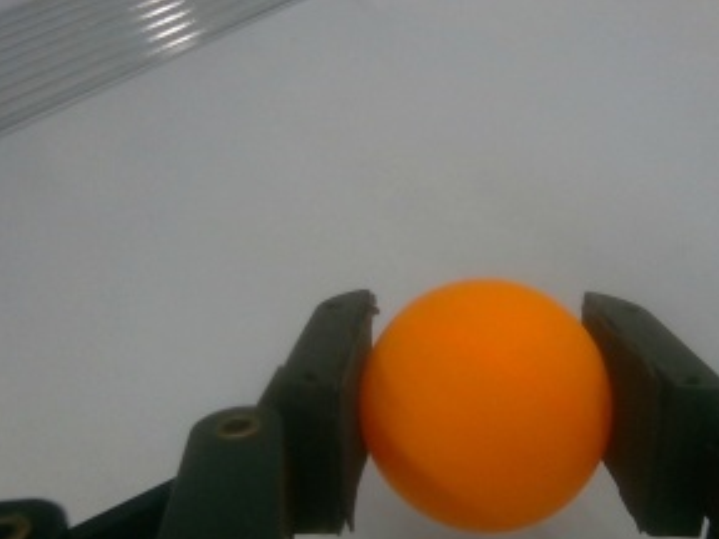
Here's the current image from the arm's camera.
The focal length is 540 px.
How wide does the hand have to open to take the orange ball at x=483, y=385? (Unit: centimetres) I'd say 3.6 centimetres.
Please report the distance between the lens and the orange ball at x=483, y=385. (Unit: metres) I'd estimate 0.071 metres.
